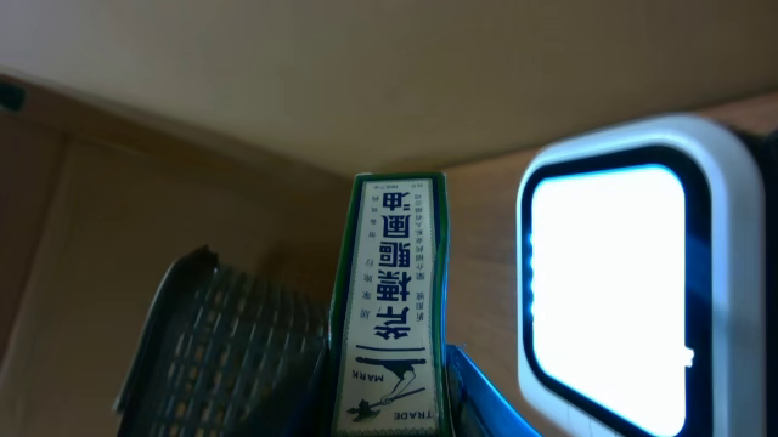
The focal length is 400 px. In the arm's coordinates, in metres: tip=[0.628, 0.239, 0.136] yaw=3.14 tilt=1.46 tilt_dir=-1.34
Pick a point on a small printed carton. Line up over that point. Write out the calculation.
Small printed carton: pixel (389, 316)
Where the gripper would land: (604, 418)
Offset right in the picture ≈ 0.015 m, after correcting for the viewing angle (in raw pixels, the point is left of the landing spot)
Offset up in the picture ≈ 0.002 m
Picture right, in the arm's axes = (cos(yaw), sin(yaw)) = (cos(3.14), sin(3.14)) = (-1.000, 0.002)
Picture up, in the arm's axes = (-sin(yaw), cos(yaw)) = (-0.002, -1.000)
Move = offset right × picture right + offset up × picture up = 0.015 × (-1.000, 0.002) + 0.002 × (-0.002, -1.000) = (-0.015, -0.002) m
New position = tip + move = (0.628, 0.239) + (-0.015, -0.002) = (0.613, 0.237) m
Distance to move = √((-0.015)² + (-0.002)²) = 0.015 m
Lined up before the move (within 0.02 m)? 0.015 < 0.02, so yes
